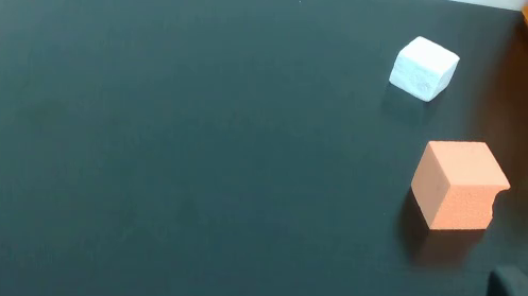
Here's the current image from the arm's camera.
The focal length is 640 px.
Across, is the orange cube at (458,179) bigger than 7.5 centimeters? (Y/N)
N.
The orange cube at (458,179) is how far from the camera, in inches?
Looks like 13.7 inches.
